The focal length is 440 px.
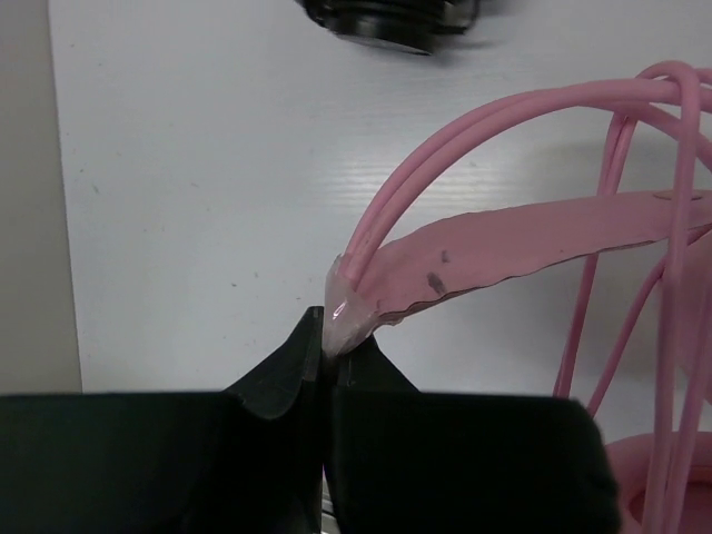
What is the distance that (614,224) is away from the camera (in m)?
0.114

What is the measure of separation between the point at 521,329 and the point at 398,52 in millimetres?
203

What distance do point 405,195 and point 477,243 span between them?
0.022 m

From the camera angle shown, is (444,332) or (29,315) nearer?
(444,332)

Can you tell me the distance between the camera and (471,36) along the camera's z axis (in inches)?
10.78

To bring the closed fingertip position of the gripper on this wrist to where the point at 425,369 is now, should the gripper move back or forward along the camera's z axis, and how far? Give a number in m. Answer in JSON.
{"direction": "forward", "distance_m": 0.169}

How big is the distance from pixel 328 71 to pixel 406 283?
10.08 inches

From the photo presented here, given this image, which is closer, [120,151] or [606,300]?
[606,300]

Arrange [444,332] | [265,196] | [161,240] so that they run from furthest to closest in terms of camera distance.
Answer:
[161,240] → [265,196] → [444,332]

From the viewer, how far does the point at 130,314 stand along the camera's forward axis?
43.3 cm

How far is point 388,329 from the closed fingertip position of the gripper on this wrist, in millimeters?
181

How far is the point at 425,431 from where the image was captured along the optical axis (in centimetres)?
3.3

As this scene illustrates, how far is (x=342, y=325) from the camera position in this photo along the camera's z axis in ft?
0.341

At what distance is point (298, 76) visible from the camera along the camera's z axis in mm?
324

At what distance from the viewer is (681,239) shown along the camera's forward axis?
0.369 ft

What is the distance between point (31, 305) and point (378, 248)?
18.00 inches

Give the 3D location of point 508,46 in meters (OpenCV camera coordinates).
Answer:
(0.094, -0.138, 0.266)

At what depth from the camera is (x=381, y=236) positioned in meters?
0.111

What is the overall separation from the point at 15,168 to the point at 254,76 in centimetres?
25.7

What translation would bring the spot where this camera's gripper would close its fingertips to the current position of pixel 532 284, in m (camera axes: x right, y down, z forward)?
(0.120, -0.008, 0.132)

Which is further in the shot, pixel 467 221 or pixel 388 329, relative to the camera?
pixel 388 329

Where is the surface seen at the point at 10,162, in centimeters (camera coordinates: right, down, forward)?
(-32.2, -10.1, 40.2)

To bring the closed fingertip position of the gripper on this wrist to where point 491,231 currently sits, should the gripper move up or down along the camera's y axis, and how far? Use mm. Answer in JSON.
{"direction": "up", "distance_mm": 27}

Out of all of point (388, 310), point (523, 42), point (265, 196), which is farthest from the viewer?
point (265, 196)

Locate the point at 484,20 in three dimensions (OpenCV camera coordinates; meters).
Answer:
(0.080, -0.156, 0.270)

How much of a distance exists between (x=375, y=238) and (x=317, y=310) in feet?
0.138

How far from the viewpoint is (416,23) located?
243 millimetres
